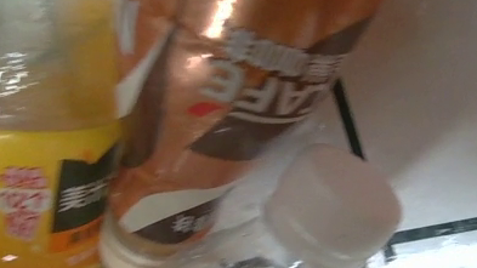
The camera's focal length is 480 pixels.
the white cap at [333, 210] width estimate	0.031 metres
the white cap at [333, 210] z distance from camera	0.115 metres
